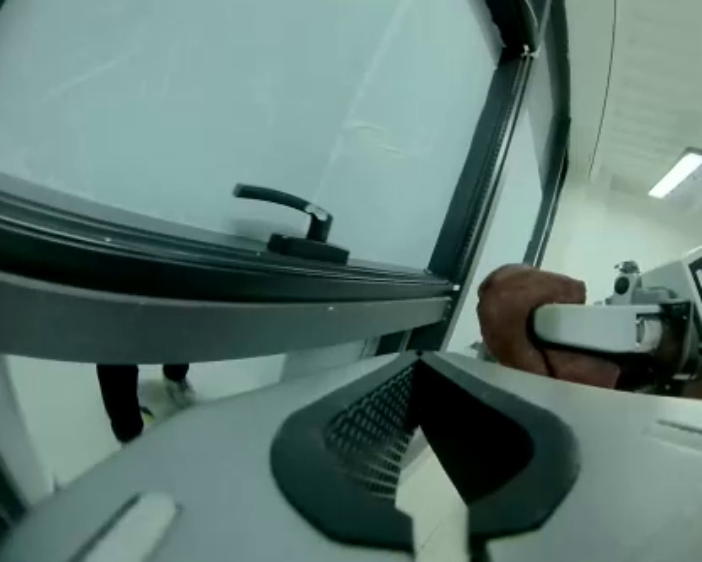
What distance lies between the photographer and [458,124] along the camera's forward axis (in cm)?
49.7

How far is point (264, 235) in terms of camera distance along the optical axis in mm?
328

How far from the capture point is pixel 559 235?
2459mm

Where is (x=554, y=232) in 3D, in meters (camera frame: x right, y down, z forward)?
(2.520, -0.538, 2.484)

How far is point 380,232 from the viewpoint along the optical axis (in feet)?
1.557

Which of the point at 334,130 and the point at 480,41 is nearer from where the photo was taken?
the point at 334,130

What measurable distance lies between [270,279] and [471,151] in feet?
1.983

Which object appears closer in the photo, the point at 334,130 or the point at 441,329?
the point at 334,130

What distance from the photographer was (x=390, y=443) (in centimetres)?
9.6

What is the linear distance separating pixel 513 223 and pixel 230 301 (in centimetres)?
139.7

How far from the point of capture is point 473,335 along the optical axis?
4.131 feet

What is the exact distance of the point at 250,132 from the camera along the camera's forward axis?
258mm

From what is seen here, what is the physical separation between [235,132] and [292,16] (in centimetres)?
15.5

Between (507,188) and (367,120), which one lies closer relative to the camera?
(367,120)

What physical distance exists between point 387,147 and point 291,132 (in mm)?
181

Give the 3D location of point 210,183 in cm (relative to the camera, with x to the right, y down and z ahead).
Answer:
(-15.6, -9.8, 25.8)

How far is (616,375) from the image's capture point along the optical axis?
0.363 ft

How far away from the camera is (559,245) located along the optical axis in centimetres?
246.9

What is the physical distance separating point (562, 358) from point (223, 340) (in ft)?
0.978

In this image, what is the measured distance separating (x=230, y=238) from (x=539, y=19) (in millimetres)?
1127

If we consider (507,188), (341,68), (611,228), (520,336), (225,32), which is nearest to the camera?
(520,336)

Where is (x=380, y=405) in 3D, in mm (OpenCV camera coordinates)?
(9, 45, 89)

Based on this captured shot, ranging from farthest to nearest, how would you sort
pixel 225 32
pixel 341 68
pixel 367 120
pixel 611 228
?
pixel 611 228
pixel 367 120
pixel 341 68
pixel 225 32
